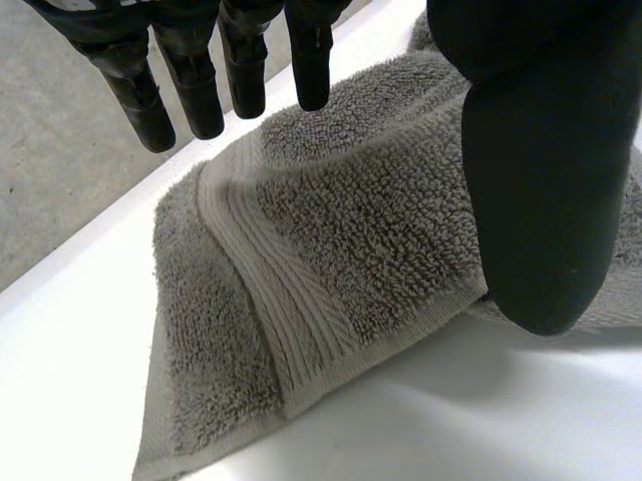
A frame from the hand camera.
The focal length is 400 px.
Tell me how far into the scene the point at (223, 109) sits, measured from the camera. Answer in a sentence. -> Along the camera's viewing axis, the point at (223, 109) is 74.9 cm out.
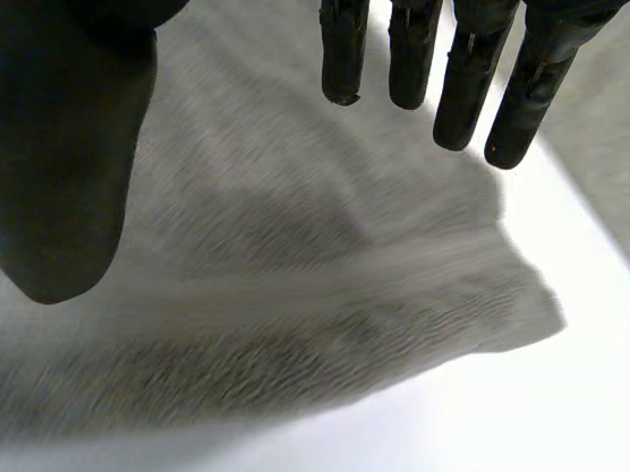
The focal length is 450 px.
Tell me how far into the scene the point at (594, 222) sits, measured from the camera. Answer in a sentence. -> Along the camera's viewing axis, the point at (594, 222) is 55.6 cm out.
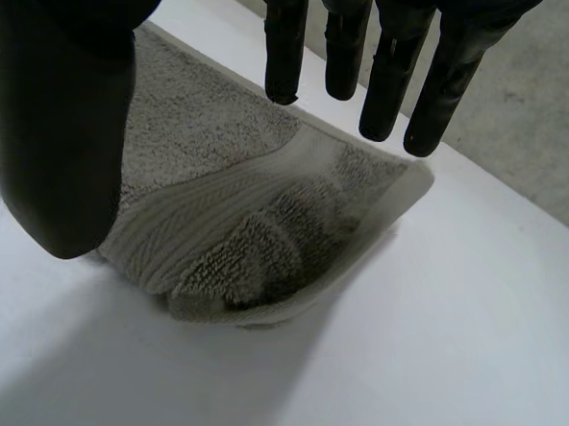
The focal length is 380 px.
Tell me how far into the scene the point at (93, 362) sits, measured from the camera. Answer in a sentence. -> Along the camera's viewing axis, the point at (93, 362) is 12.7 cm out.
